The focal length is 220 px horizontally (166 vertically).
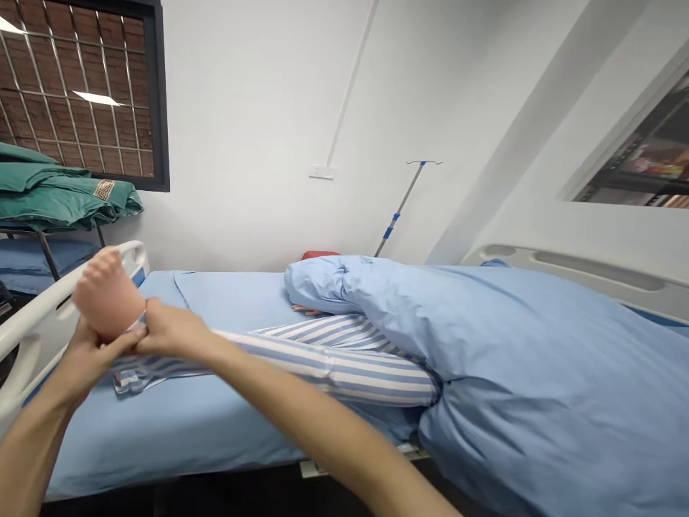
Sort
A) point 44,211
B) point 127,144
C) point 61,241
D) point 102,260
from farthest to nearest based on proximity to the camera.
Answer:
1. point 127,144
2. point 61,241
3. point 44,211
4. point 102,260

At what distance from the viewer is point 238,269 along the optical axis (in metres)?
1.605

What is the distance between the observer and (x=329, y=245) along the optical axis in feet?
5.642

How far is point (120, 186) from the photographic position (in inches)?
32.65

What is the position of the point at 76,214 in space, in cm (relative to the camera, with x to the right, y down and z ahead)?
(-109.3, -25.2, 61.1)

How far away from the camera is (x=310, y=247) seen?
1.671m

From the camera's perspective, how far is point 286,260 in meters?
1.671

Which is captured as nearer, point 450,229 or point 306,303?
point 306,303

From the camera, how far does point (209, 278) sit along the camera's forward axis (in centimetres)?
94.4

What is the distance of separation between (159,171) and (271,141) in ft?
2.362

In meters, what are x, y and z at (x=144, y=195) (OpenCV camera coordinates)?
(-1.247, -0.548, 1.093)

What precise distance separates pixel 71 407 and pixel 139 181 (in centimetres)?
156.3

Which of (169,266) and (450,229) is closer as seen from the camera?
(169,266)

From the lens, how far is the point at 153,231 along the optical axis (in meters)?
1.215

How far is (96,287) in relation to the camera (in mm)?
154

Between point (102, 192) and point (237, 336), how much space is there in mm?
1212

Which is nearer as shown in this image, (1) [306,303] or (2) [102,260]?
(2) [102,260]

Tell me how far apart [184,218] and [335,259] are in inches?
44.12

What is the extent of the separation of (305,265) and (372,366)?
0.524 meters

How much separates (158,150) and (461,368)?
5.600 feet

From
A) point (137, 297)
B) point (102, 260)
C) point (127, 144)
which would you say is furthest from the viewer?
point (127, 144)

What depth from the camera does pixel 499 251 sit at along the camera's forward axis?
71.87 inches

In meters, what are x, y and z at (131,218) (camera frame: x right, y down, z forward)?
(-1.356, -0.356, 1.091)
